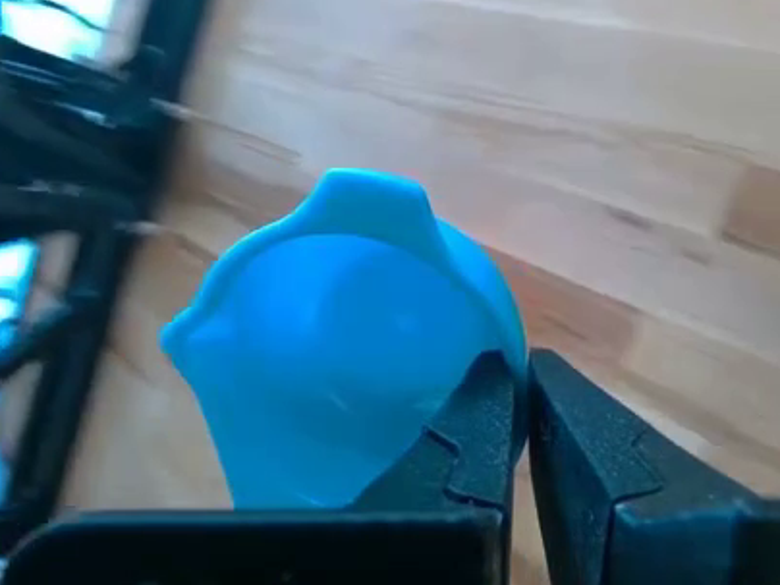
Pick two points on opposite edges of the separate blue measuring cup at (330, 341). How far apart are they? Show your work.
Actual size ~ 6.1 cm
Edges: (209, 424), (476, 244)
Apparent size = sqrt((476 - 209)**2 + (424 - 244)**2) = 322 px
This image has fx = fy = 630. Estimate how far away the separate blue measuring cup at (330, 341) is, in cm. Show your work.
Distance = focal length * actual size / apparent size = 630 * 6.1 / 322 = 11.9 cm
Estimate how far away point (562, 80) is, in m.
0.349
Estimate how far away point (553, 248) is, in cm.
34.1
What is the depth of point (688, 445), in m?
0.292
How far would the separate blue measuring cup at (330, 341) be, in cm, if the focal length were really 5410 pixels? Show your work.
Distance = focal length * actual size / apparent size = 5410 * 6.1 / 322 = 102.5 cm
